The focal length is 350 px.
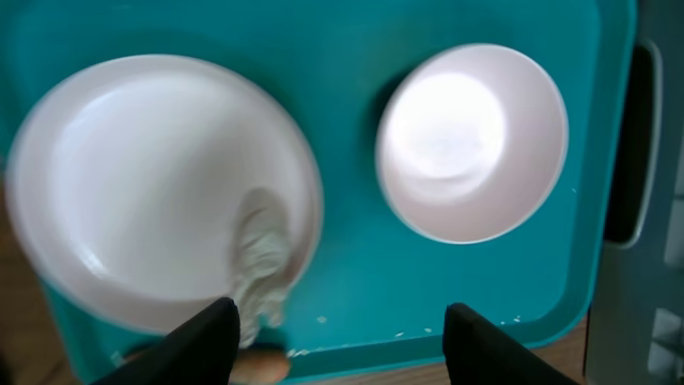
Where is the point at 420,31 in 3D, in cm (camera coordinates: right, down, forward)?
(5.2, -10.9, 23.2)

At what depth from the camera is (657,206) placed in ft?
0.802

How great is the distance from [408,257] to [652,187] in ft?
0.591

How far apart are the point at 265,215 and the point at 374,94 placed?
0.111 meters

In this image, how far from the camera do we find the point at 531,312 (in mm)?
307

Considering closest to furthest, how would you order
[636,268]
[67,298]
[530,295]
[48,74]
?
[48,74] → [67,298] → [636,268] → [530,295]

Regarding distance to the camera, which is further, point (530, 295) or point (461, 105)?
point (530, 295)

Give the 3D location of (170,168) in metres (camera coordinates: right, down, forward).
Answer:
(-0.116, -0.017, 0.232)

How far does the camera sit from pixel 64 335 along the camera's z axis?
242mm

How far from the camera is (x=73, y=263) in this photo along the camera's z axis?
0.231 meters

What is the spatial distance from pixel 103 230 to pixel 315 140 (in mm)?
158

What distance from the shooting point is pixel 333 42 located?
22.7cm

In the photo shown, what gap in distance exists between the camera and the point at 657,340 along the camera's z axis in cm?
25.9

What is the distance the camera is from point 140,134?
223 millimetres

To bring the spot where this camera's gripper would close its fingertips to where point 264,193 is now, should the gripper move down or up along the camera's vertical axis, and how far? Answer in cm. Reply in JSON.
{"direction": "up", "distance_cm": 3.4}

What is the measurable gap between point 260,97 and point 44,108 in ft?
0.404

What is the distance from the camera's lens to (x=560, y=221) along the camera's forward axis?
28.6 cm

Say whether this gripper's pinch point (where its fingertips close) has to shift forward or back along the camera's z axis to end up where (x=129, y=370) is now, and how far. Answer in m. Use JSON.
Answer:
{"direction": "back", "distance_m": 0.038}

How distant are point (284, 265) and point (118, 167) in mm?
128

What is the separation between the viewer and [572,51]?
248 mm

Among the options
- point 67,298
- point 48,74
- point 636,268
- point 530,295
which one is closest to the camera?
point 48,74

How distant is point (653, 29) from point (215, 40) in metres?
0.287

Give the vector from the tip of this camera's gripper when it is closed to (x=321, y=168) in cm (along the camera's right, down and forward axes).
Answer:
(-1.5, -5.2, 15.3)

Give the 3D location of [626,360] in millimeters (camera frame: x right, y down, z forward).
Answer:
(236, 139, 286)

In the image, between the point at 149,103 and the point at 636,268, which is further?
the point at 636,268

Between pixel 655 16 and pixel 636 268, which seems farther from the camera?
pixel 636 268

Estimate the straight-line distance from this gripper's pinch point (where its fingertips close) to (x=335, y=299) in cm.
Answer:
19.1
